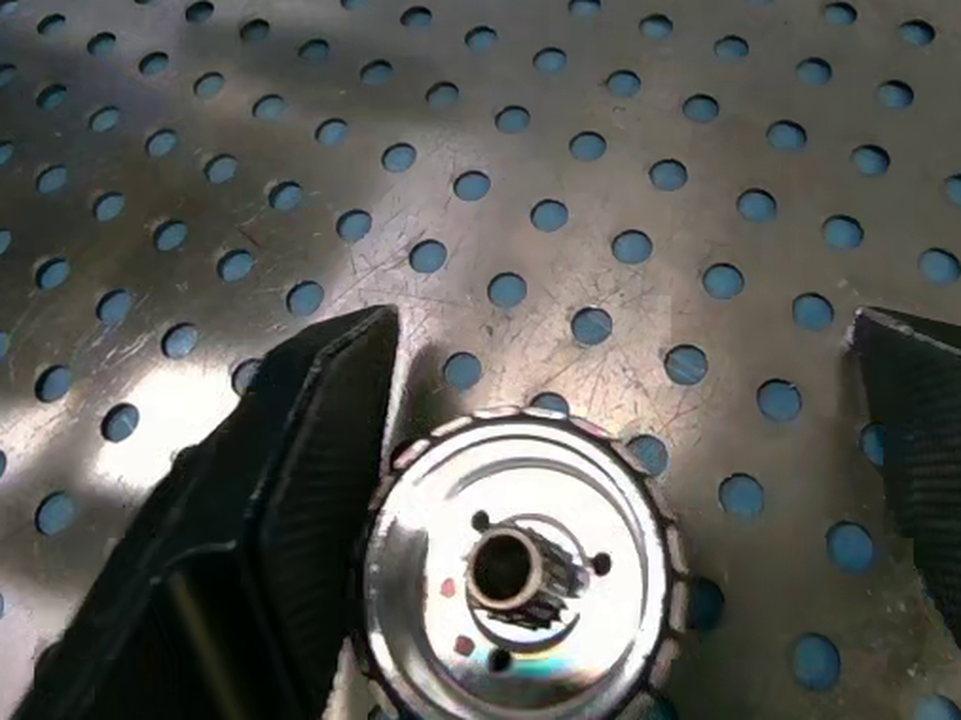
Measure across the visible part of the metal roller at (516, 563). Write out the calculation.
Physical size: about 3.4 cm
Endpoints: (361, 563), (681, 563)
Size in the image = 681 - 361 = 320 px
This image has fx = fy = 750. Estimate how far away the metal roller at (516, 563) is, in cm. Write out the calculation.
Distance from the camera = focal length * physical size / size in the image = 750 * 3.4 / 320 = 8.0 cm
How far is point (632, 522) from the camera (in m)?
0.082
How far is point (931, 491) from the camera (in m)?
0.081
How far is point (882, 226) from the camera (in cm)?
11.5
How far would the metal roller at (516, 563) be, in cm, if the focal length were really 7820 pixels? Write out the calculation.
Distance from the camera = focal length * physical size / size in the image = 7820 * 3.4 / 320 = 83.1 cm
